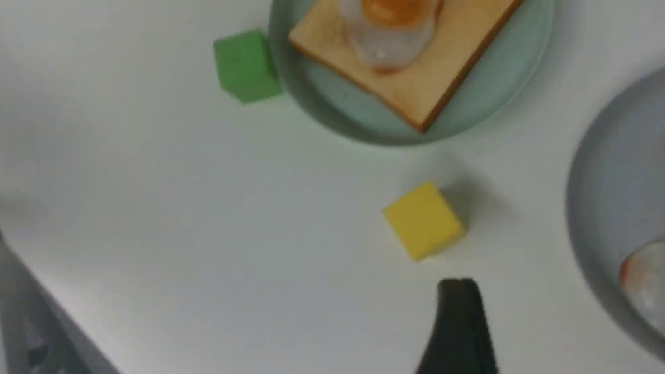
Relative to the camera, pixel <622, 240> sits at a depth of 33.0 centimetres.
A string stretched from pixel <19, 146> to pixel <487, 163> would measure 35.5 centimetres.
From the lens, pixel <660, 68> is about 32.6 centimetres away.
